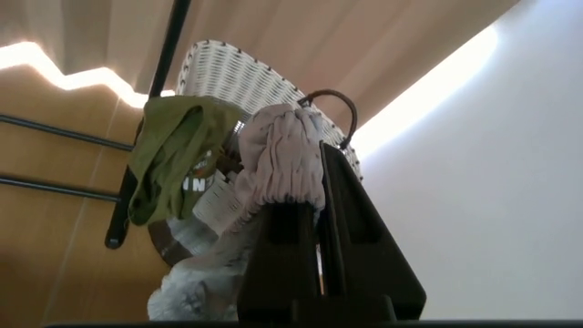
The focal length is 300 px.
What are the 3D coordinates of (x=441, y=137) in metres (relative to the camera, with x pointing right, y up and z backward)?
(0.448, 0.081, -0.866)

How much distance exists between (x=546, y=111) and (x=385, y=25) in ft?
1.473

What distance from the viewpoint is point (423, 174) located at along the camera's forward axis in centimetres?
89.8

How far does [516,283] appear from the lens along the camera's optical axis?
0.688m

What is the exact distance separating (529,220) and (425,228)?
0.831 ft

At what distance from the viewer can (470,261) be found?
0.770m

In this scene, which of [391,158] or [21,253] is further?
[391,158]

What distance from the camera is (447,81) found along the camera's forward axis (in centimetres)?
86.1

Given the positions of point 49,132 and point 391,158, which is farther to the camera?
point 391,158

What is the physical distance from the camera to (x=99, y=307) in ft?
2.117

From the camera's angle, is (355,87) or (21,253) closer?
(21,253)

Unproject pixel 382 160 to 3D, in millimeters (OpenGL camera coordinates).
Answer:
(320, 13, -1017)

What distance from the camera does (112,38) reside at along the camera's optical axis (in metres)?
0.832

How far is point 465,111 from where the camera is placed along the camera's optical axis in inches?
32.25

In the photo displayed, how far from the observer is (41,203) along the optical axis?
25.86 inches

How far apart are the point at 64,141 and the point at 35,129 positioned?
62 mm

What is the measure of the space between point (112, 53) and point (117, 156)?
0.314 m

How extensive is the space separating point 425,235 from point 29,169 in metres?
1.034

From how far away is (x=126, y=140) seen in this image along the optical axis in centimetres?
80.9

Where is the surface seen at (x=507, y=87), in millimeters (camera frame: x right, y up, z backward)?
(556, 195, -743)

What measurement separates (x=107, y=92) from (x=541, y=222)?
3.795 ft
